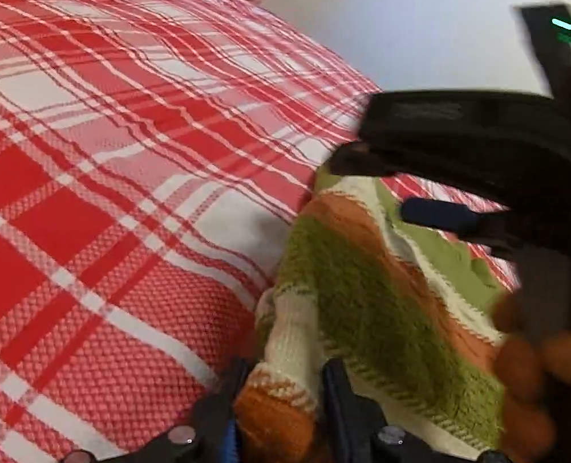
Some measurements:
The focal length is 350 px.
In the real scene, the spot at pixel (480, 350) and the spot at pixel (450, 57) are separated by 217.3 centimeters, point to point.
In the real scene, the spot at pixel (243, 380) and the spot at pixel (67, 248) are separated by 7.8 centimeters, point to point.
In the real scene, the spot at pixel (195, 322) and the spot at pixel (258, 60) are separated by 45.0 centimeters, point to point.
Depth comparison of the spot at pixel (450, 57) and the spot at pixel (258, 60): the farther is the spot at pixel (450, 57).
